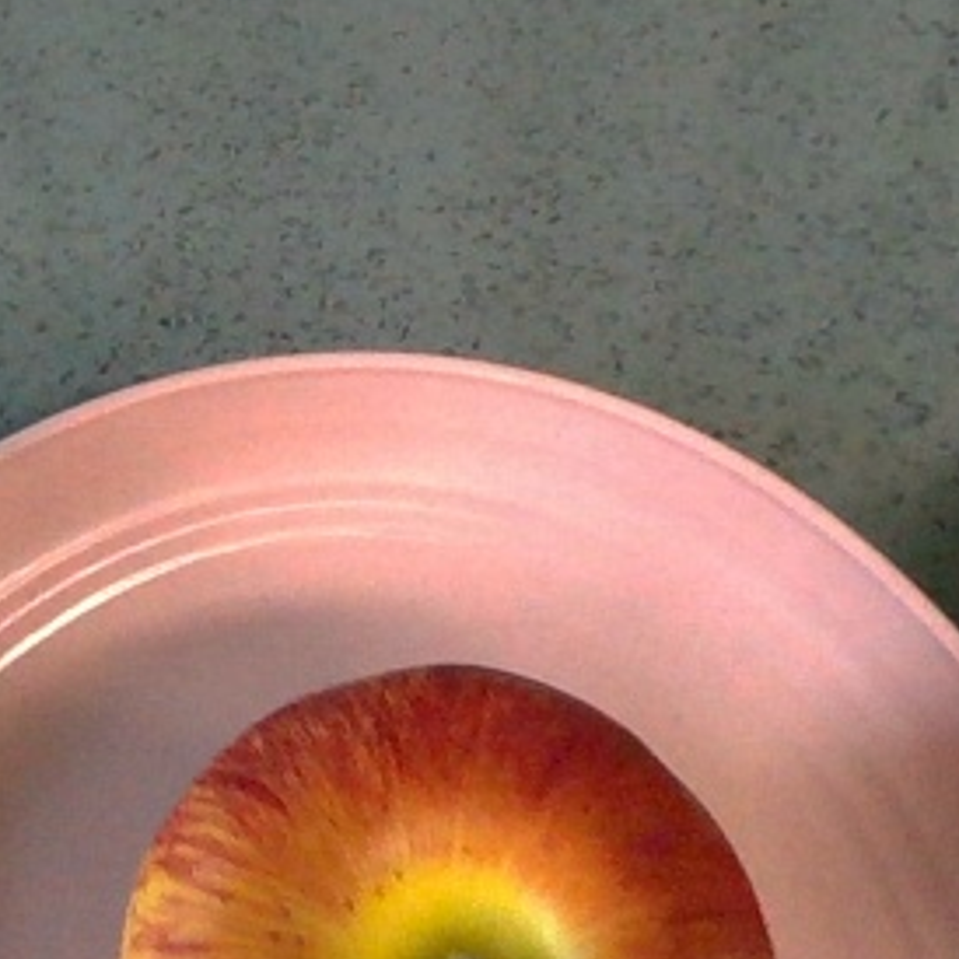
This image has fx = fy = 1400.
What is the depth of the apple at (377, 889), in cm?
14.3
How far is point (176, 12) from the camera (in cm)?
32.6
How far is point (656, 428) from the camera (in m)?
0.22
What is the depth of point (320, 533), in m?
0.22
